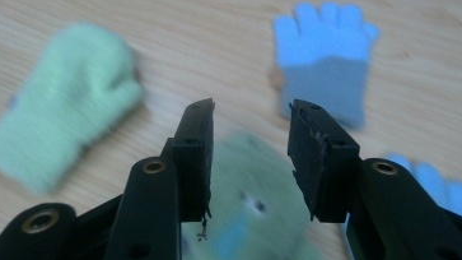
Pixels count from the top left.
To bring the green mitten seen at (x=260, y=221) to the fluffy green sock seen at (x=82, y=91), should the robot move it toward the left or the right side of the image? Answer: left
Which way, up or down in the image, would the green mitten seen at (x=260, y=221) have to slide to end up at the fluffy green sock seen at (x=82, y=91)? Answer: up
